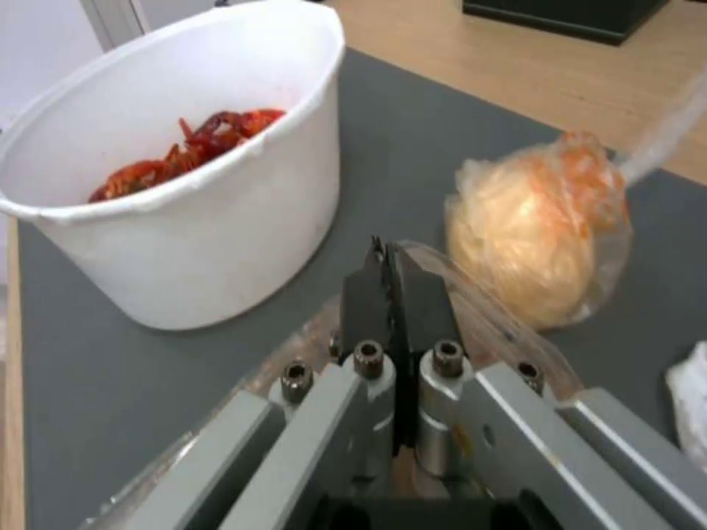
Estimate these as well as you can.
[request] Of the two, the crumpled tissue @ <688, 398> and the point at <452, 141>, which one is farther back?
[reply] the point at <452, 141>
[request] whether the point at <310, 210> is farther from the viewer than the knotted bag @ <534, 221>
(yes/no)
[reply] yes
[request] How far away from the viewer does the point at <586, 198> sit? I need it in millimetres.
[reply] 170 millimetres
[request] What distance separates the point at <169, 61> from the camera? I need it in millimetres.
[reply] 329 millimetres
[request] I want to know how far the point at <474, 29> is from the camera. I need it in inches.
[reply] 18.3 inches
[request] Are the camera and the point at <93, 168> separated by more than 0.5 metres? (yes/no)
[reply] no
